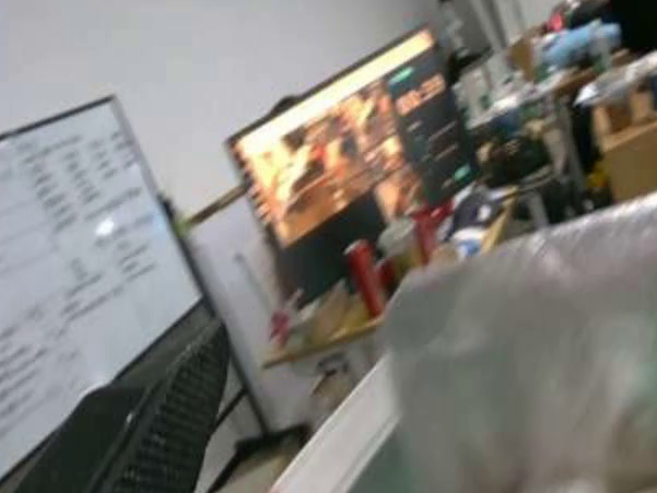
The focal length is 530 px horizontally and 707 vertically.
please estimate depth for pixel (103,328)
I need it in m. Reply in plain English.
In this image, the depth of pixel (103,328) is roughly 2.4m.
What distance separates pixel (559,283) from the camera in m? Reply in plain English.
Measured from the camera, pixel (559,283) is 0.3m away.
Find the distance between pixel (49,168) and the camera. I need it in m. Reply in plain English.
Pixel (49,168) has a depth from the camera of 2.4m.
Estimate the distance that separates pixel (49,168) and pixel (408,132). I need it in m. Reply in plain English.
The Euclidean distance from pixel (49,168) to pixel (408,132) measures 1.7m.
